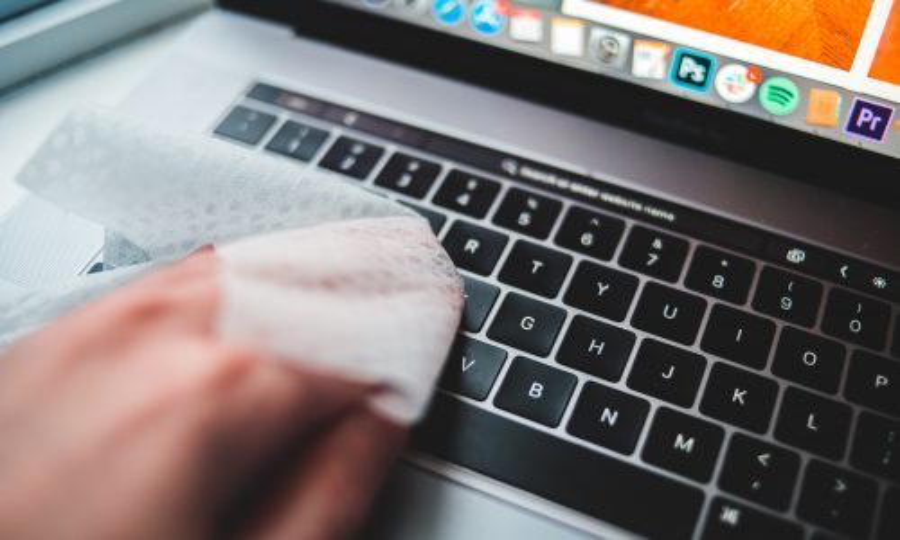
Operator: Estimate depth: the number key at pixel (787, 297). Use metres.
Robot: About 0.335 m.
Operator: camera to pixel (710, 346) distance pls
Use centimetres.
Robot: Looks like 32.6 cm.
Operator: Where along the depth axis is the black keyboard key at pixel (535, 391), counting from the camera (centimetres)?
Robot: It's about 31.8 cm away.
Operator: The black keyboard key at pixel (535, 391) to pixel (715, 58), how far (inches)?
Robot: Just about 3.8 in.
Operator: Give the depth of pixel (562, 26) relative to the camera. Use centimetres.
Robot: I'd estimate 36.0 cm.
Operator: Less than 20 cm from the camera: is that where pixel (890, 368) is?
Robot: nope
